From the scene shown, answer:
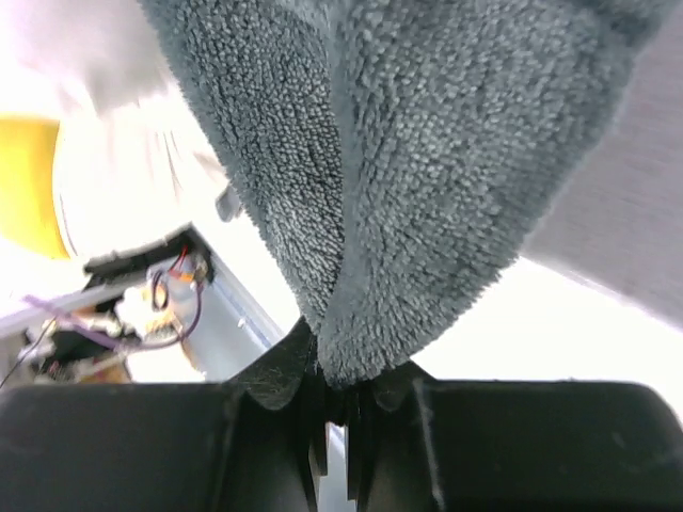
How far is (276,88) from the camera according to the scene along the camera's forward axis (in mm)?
94

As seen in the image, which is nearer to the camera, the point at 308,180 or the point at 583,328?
the point at 308,180

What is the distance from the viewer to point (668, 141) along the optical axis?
0.12 m

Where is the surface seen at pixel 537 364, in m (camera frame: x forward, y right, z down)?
(0.181, 0.086, 0.047)

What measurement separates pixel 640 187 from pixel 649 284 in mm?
32

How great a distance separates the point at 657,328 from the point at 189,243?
1.909ft

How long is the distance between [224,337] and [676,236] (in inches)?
25.87

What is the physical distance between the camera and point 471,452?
30mm

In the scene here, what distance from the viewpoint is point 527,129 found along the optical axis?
81 mm

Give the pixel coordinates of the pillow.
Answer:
[26, 184]

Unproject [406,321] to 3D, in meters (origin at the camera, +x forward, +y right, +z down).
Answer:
(0.087, 0.014, 0.014)

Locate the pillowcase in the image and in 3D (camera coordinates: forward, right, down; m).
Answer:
(427, 160), at (0.088, 0.018, -0.020)

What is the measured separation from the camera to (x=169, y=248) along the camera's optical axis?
2.008 feet

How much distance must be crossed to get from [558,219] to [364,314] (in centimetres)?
9.8

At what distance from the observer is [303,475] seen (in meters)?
0.06

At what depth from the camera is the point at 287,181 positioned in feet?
0.32

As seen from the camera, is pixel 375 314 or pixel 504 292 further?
pixel 504 292

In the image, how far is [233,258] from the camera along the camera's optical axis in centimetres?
49.1

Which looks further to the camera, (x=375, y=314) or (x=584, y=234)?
(x=584, y=234)
